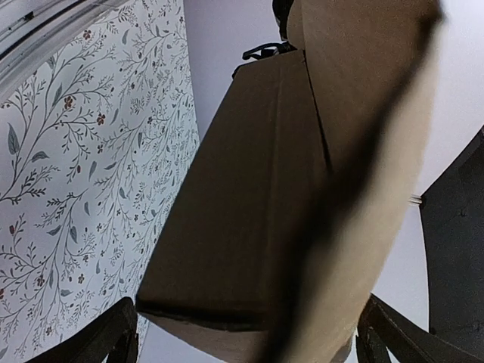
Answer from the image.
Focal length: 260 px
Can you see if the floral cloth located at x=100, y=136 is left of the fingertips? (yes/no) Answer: Yes
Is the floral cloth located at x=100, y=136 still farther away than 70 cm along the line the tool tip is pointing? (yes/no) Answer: No
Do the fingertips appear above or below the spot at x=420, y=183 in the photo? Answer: Below
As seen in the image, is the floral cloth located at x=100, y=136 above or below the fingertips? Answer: Above
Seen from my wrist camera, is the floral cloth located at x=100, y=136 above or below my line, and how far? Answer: Up: 0.2 cm
